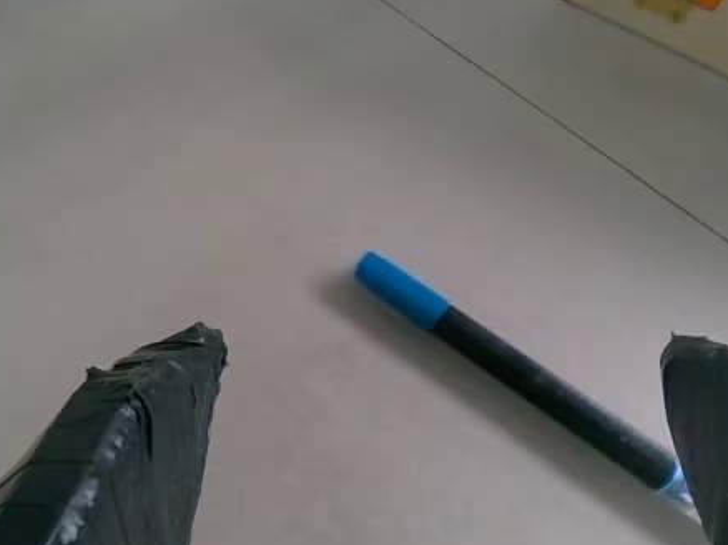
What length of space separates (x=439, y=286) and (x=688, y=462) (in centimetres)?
12.3

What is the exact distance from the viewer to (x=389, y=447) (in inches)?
6.90

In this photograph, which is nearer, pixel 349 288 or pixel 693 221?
pixel 349 288

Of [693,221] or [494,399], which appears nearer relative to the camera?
[494,399]

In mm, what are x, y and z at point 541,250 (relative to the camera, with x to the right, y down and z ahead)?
(62, -8, 227)

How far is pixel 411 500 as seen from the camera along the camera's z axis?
0.168 metres

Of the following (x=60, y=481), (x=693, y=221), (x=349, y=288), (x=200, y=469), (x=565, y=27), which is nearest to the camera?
(x=60, y=481)

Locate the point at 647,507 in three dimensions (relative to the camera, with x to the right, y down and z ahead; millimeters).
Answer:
(80, 66, 179)

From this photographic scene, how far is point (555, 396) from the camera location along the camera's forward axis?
7.29 inches

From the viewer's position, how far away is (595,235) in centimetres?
23.6

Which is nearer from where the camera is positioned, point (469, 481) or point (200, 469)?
point (200, 469)

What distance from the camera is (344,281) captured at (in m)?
0.204

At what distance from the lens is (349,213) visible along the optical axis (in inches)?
8.68

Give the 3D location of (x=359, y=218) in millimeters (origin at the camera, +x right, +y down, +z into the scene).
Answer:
(-1, -18, 220)

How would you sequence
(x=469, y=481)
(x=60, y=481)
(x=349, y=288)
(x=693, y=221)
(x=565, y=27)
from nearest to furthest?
(x=60, y=481)
(x=469, y=481)
(x=349, y=288)
(x=693, y=221)
(x=565, y=27)

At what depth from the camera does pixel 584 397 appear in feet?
0.612

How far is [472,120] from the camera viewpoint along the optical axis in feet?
0.858

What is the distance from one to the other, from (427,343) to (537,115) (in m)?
0.125

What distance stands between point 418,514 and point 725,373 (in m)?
0.102

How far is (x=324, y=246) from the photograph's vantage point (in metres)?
0.211

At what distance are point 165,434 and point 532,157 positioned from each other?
0.210 meters

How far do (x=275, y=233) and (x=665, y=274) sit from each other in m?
0.138
